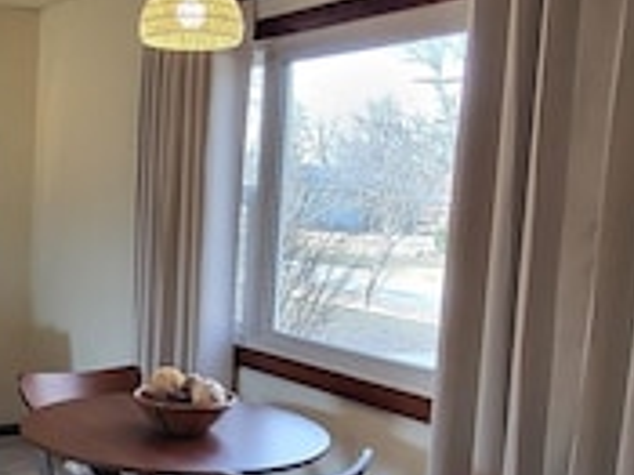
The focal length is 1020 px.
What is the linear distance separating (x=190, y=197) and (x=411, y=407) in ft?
3.92

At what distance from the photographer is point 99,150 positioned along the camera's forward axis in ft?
15.1

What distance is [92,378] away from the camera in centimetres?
331

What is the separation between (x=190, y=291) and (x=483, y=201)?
1359 millimetres

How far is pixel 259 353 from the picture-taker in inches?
140

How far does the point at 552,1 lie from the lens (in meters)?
2.47

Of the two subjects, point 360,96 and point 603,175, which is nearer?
point 603,175

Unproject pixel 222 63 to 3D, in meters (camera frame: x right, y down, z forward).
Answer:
(-0.34, -0.60, 3.59)

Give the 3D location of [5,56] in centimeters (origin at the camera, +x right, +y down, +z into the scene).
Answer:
(-160, -93, 508)

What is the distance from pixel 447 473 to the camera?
262 cm

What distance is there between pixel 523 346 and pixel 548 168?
41 centimetres

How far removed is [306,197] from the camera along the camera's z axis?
3.54m

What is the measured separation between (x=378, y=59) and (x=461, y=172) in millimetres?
747

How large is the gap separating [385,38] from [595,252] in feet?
3.68

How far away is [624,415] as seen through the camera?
2.22m

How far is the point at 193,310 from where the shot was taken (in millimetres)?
3651

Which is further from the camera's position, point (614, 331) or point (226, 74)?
point (226, 74)

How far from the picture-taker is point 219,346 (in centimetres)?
363

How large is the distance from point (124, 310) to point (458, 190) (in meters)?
2.16

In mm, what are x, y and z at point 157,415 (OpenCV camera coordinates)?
(-424, 468, 2626)
